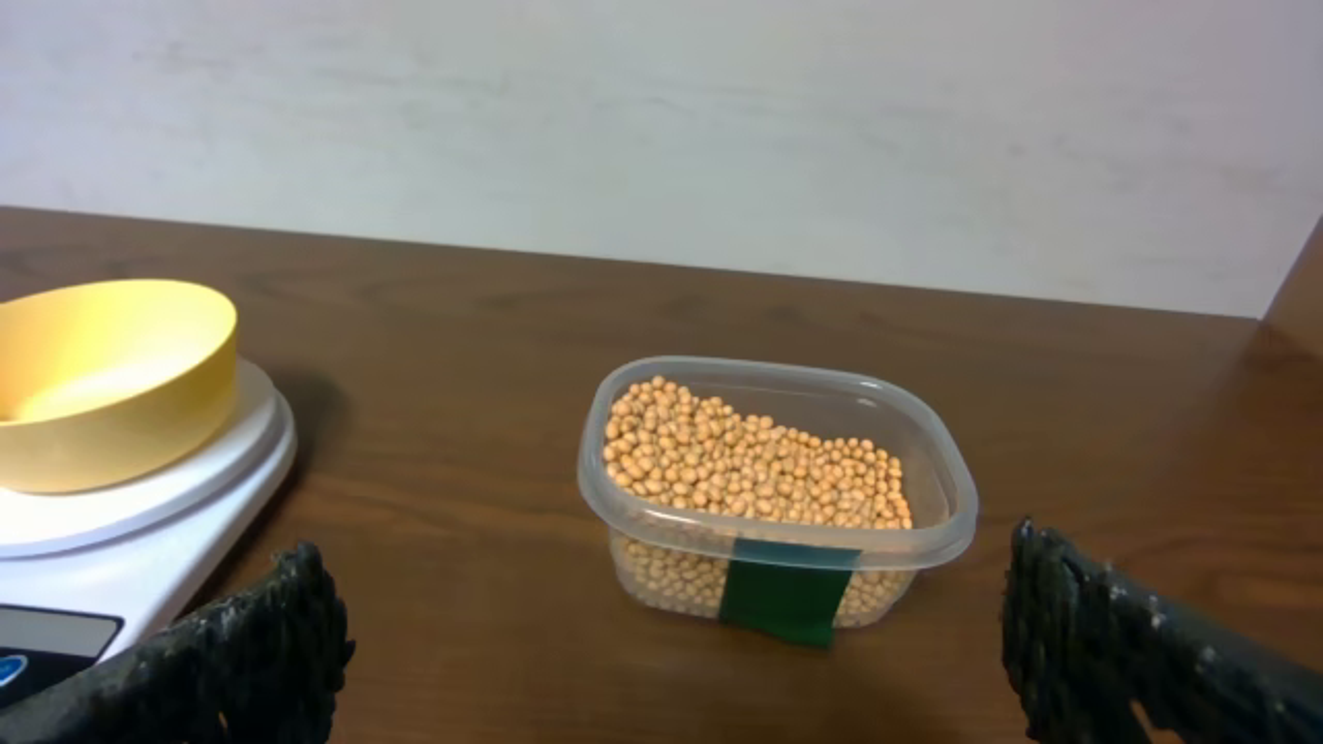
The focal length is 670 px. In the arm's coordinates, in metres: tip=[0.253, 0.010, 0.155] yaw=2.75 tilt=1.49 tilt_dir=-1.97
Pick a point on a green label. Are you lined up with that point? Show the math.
Green label: at (786, 596)
Going straight down, the gripper lands: below the image
Gap right in the image ≈ 0.061 m
Gap up in the image ≈ 0.124 m
Image right, in the arm's axes = (cos(yaw), sin(yaw)) = (cos(2.75), sin(2.75)) = (-0.924, 0.382)
Image up, in the arm's axes = (-sin(yaw), cos(yaw)) = (-0.382, -0.924)
Move = gap right × image right + gap up × image up = 0.061 × (-0.924, 0.382) + 0.124 × (-0.382, -0.924) = (-0.104, -0.091) m
Target = tip + move = (0.253, 0.010) + (-0.104, -0.091) = (0.149, -0.081) m
Distance to move = √((-0.104)² + (-0.091)²) = 0.138 m
Lined up (within 0.02 m)? 0.138 ≥ 0.02, so no
